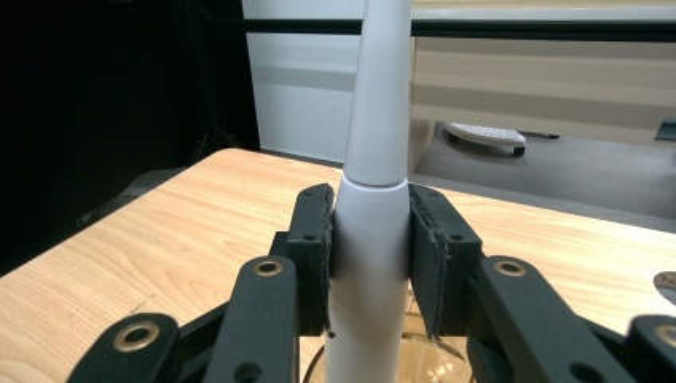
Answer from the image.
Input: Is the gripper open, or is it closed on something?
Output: The gripper is closed around a smooth, pale tapered object.
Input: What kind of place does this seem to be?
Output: An indoor workspace, possibly an office or lab
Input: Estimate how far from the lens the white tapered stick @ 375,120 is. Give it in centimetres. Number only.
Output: 8.2
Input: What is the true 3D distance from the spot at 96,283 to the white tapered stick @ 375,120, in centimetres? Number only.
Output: 33.2
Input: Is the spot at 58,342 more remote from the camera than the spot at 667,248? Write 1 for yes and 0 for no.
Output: 0
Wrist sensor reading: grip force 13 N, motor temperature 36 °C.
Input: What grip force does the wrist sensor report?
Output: The wrist sensor reports a grip force of 13 N.
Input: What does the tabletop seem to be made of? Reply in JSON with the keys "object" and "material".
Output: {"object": "tabletop", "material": "wood or wood laminate"}
